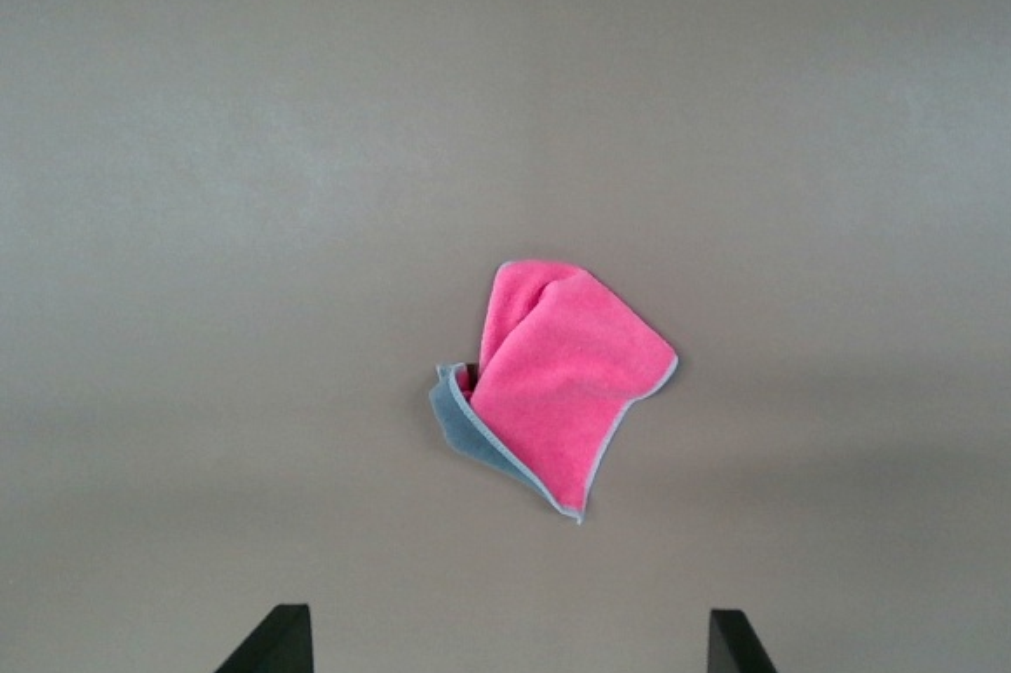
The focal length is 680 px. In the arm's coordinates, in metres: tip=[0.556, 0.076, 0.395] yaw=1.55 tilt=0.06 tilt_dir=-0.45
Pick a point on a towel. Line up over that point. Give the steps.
Towel: pixel (567, 356)
Going straight down, the gripper lands at: (556, 371)
Offset right in the image ≈ 0.009 m
Offset up in the image ≈ 0.011 m
Image right, in the arm's axes = (cos(yaw), sin(yaw)) = (cos(1.55), sin(1.55)) = (0.021, 1.000)
Image up, in the arm's axes = (-sin(yaw), cos(yaw)) = (-1.000, 0.021)
Move = offset right × image right + offset up × image up = 0.009 × (0.021, 1.000) + 0.011 × (-1.000, 0.021) = (-0.011, 0.009) m
Target = tip + move = (0.556, 0.076) + (-0.011, 0.009) = (0.545, 0.085) m
Distance to move = √((-0.011)² + 0.009²) = 0.014 m
Lined up to begin with (within 0.02 m)? 0.014 < 0.02, so yes
